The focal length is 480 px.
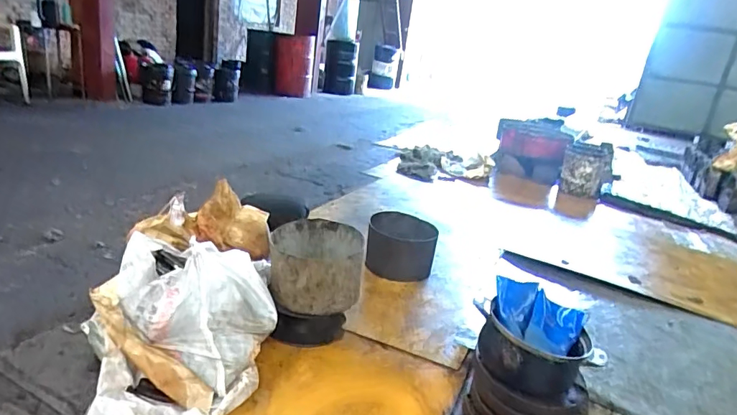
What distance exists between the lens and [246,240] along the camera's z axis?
1.447 meters

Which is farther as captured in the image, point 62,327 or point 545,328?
point 62,327

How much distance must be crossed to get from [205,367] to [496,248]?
1418mm

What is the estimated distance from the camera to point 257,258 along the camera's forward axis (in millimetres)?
1451

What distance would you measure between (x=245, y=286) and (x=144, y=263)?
0.255 meters

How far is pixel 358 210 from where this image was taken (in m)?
2.504

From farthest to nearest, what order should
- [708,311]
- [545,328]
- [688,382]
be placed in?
[708,311] > [688,382] > [545,328]

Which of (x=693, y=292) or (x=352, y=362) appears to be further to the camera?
(x=693, y=292)

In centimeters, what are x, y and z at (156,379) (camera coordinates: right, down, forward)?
(-48.1, 39.2, 110.2)

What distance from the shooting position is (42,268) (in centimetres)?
152.5

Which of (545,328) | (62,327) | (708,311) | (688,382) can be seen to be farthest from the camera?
(708,311)

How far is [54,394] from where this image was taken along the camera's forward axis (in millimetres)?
1082

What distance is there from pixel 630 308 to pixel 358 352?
1.120m

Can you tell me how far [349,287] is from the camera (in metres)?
1.357

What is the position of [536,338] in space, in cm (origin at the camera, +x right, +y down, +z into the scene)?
(37.9, 29.6, 109.4)

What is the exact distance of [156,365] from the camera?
1.109m

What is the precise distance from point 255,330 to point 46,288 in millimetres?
728

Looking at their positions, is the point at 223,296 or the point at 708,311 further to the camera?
the point at 708,311

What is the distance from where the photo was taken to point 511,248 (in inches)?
87.18

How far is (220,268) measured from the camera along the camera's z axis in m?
1.241

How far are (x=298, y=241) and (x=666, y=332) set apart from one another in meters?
1.320

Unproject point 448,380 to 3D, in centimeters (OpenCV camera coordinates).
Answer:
(21.6, 46.6, 130.5)

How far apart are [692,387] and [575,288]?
22.27 inches
